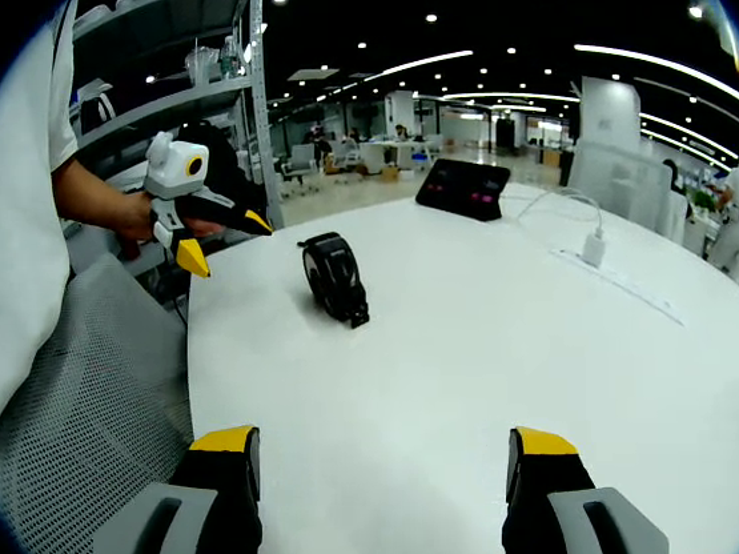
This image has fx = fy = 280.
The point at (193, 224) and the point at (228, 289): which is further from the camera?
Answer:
point at (228, 289)
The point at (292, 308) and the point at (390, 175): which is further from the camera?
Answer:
point at (390, 175)
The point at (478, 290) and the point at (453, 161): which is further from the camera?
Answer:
point at (453, 161)
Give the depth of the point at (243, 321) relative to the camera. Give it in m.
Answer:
0.331
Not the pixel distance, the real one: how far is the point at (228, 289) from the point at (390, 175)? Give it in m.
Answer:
4.485
